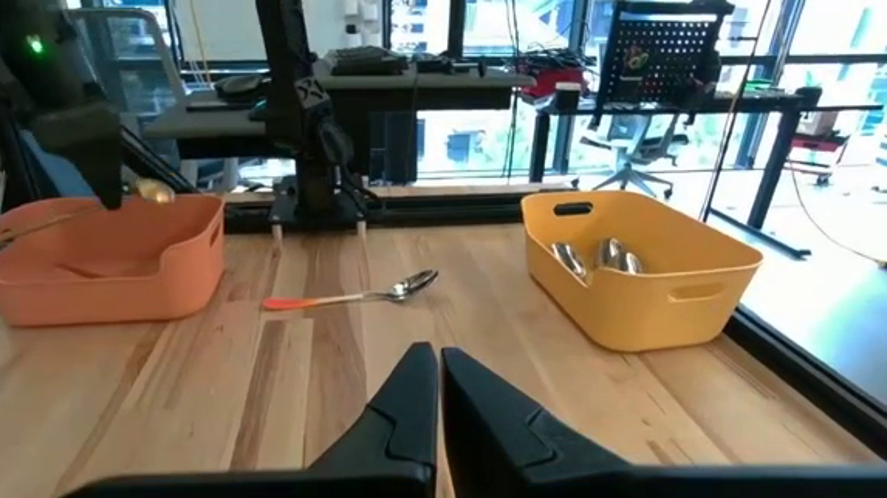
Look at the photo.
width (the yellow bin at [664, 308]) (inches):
8.4
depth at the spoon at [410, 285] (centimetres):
50.4
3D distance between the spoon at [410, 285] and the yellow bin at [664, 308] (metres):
0.227
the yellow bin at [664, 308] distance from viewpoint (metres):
0.386
